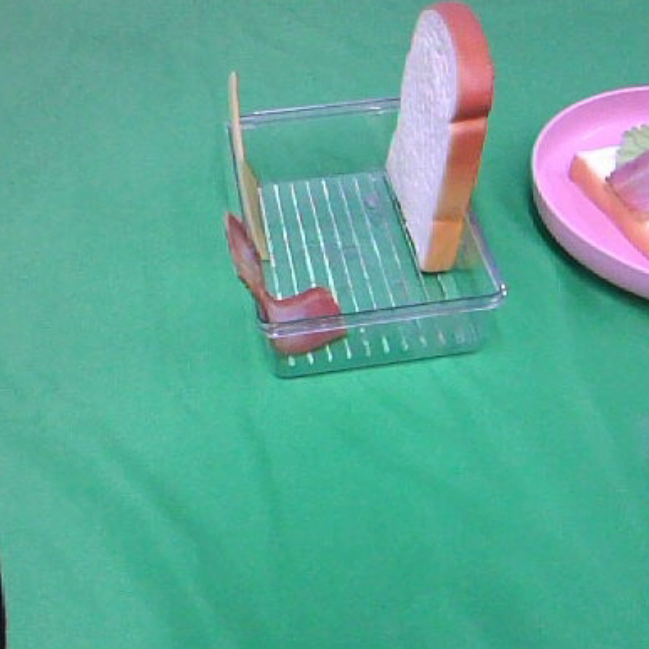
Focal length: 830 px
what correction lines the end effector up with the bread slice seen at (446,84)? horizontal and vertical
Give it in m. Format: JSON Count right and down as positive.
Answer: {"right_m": 0.067, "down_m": -0.054}
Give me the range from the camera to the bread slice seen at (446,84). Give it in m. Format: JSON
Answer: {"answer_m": 0.443}
